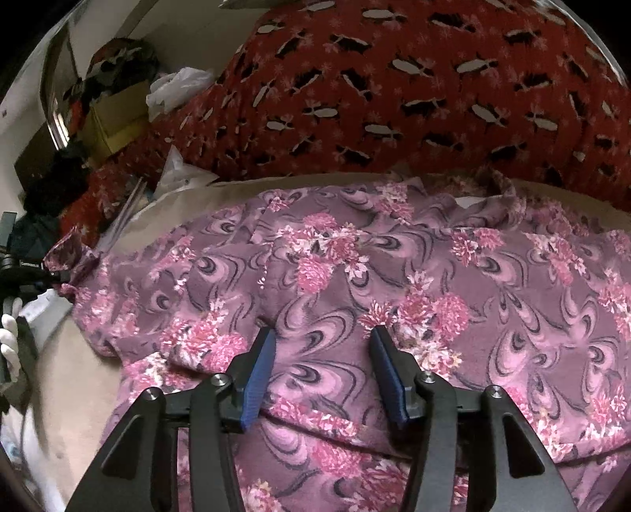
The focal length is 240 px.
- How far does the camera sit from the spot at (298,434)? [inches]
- 3.4 inches from the camera.
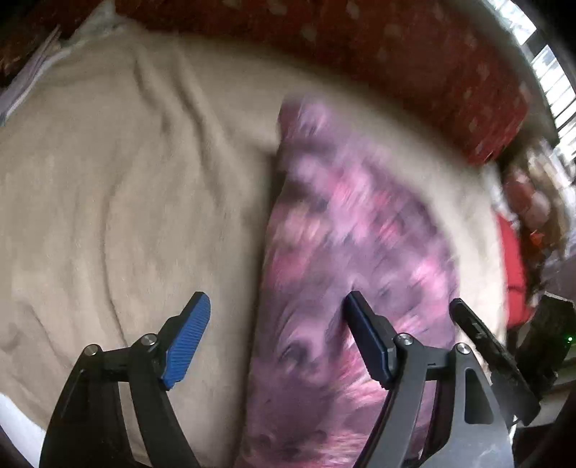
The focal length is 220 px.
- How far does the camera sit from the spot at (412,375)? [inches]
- 2.1 inches from the camera.
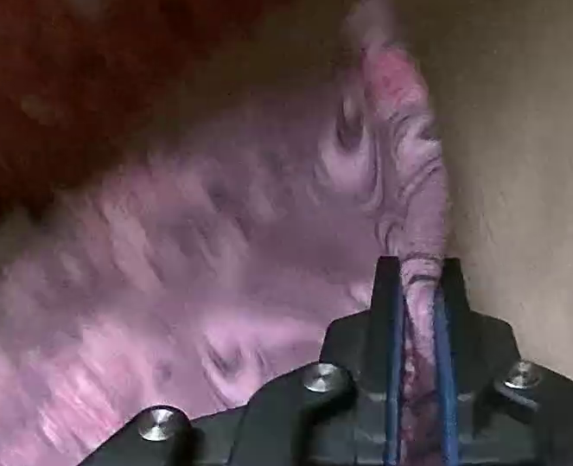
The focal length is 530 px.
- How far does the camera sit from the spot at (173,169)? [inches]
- 8.4 inches from the camera.
